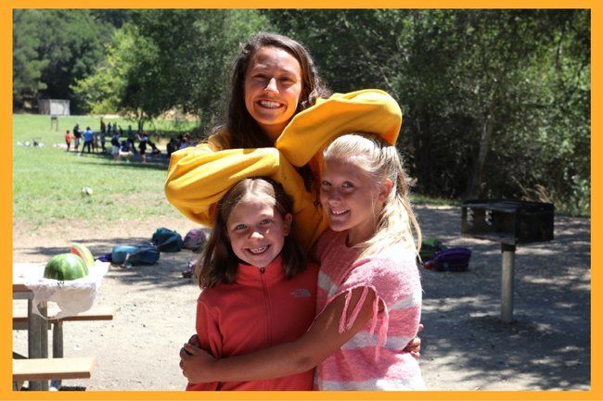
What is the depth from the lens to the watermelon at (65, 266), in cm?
500.8
